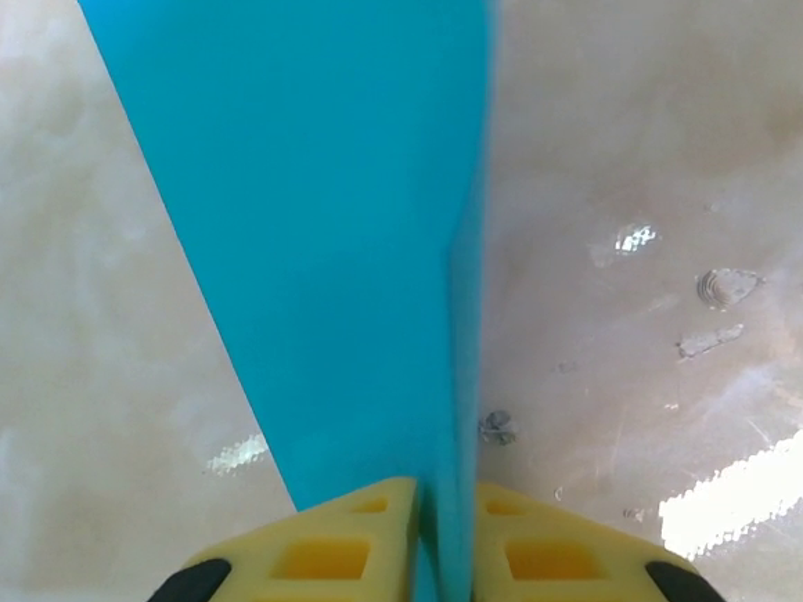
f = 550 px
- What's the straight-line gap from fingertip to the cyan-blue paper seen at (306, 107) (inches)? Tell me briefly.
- Straight-line range from the fingertips to the cyan-blue paper seen at (306, 107): 3.1 inches.
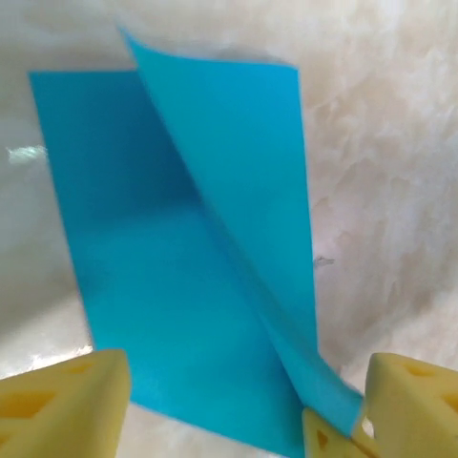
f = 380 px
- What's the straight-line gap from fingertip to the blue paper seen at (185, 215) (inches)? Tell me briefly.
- Straight-line range from the fingertips to the blue paper seen at (185, 215): 2.2 inches.
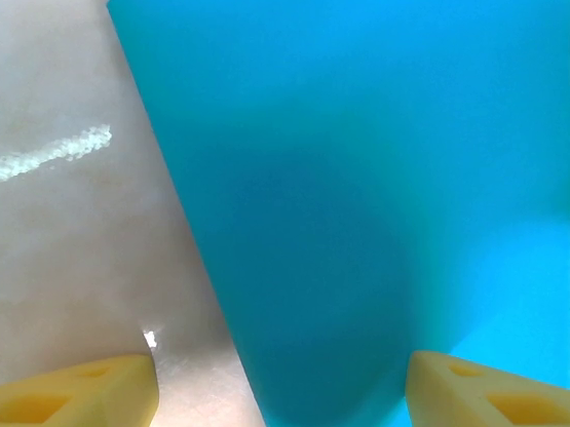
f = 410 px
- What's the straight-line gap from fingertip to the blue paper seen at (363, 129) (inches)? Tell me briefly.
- Straight-line range from the fingertips to the blue paper seen at (363, 129): 2.2 inches.
